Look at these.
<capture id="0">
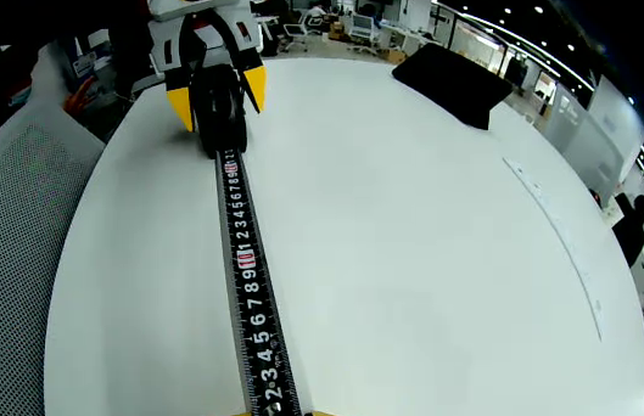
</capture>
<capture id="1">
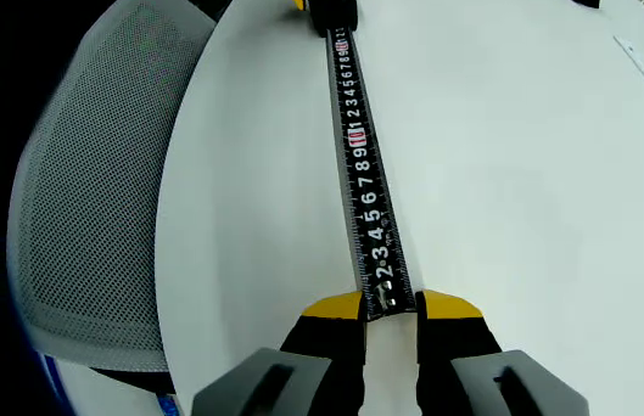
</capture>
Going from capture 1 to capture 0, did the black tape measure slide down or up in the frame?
down
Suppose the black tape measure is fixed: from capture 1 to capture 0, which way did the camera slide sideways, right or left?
right
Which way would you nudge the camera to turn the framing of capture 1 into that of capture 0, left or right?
right
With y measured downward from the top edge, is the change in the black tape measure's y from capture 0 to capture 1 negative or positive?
negative
